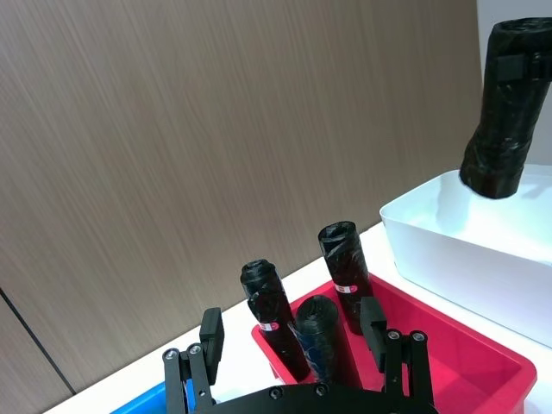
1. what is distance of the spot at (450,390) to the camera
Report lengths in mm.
~345 mm
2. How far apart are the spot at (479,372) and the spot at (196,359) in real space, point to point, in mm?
~305 mm
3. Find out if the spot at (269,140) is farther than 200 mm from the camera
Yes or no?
yes
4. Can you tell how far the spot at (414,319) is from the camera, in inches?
~15.5 in
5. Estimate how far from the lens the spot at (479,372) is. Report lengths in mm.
~329 mm
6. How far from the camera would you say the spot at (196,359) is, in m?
~0.158 m
